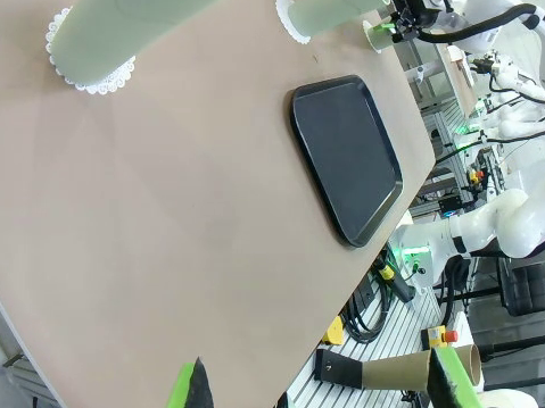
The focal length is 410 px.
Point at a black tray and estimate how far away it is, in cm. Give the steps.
Location: (337, 125)
Edge pixels: (320, 83), (379, 224)
Size in pixels = sqrt((379 - 320)^2 + (224 - 83)^2) = 153 px
True size ≈ 26.1 cm
Depth = focal length * true size / size in pixels = 410 * 26.1 / 153 = 69.9 cm
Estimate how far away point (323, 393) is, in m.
0.718
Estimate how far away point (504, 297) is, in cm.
310.9
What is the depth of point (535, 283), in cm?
321.8
